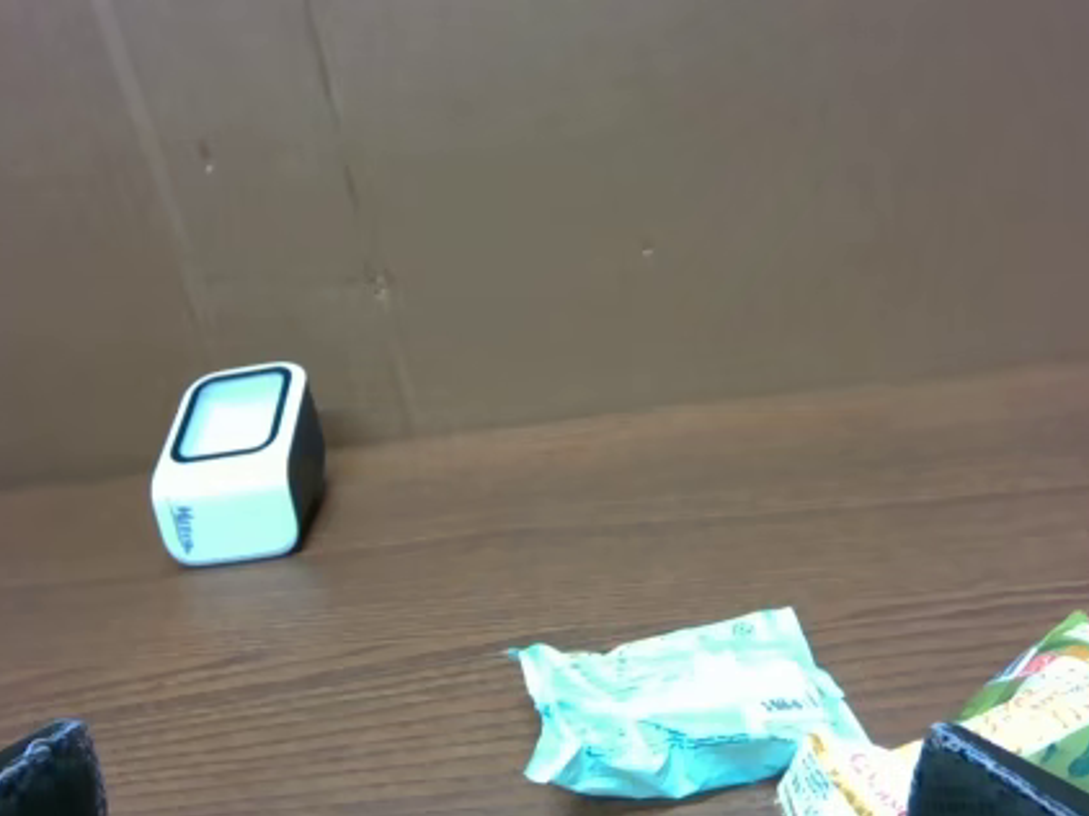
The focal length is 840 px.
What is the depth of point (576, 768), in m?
0.297
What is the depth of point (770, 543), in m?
0.448
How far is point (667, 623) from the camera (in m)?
0.403
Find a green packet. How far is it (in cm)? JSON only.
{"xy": [1085, 708], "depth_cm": 25.1}
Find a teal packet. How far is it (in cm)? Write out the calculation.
Position in the image: (677, 714)
Endpoints: (544, 730), (835, 686)
Size in pixels = sqrt((835 - 544)^2 + (730 - 686)^2) = 294 px
Real size: about 11.4 cm
Depth = focal length * real size / size in pixels = 840 * 11.4 / 294 = 32.6 cm
